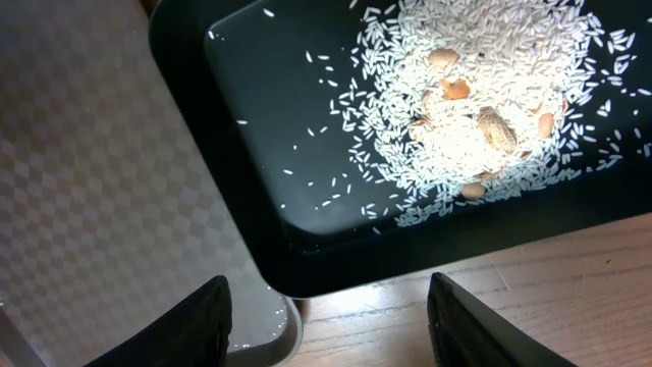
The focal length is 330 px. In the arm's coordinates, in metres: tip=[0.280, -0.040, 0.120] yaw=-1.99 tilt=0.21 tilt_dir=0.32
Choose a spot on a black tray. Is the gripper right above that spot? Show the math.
Black tray: at (248, 77)
Spot straight below the gripper: (352, 181)
Gap right in the image ≈ -0.068 m
Gap up in the image ≈ 0.066 m
Image right, in the arm's axes = (cos(yaw), sin(yaw)) = (cos(-1.99), sin(-1.99)) = (-0.407, -0.913)
Image up, in the arm's axes = (-sin(yaw), cos(yaw)) = (0.913, -0.407)
Move = gap right × image right + gap up × image up = -0.068 × (-0.407, -0.913) + 0.066 × (0.913, -0.407) = (0.088, 0.035) m
Goal = tip + move = (0.280, -0.040) + (0.088, 0.035) = (0.368, -0.005) m
Distance to move = √(0.088² + 0.035²) = 0.095 m
Lined up (within 0.02 m)? 0.095 ≥ 0.02, so no
